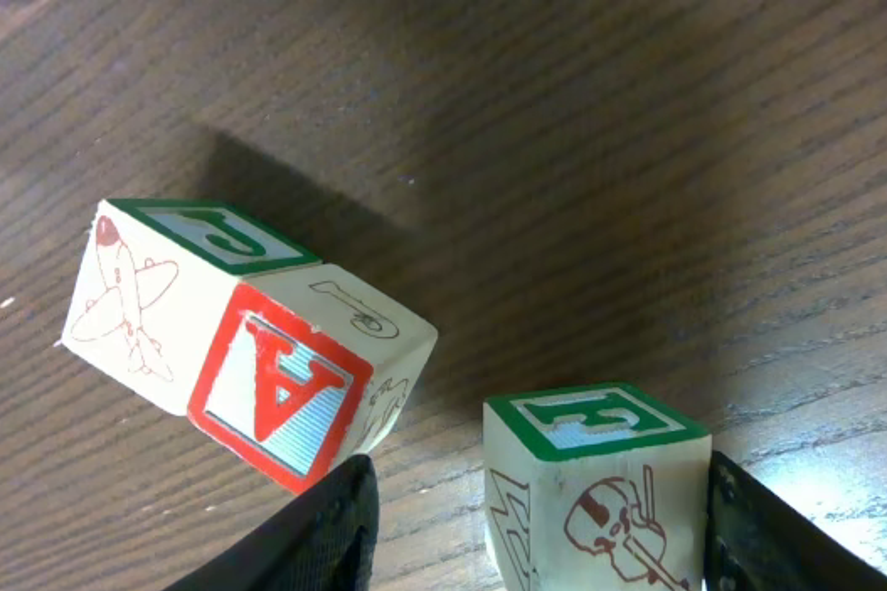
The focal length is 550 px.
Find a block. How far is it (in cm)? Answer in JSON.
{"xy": [596, 457], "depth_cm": 8.2}
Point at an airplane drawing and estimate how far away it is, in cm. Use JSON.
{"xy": [137, 285], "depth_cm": 9.6}
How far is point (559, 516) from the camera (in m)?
0.081
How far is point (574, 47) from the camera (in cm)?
10.5
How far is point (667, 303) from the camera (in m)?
0.108
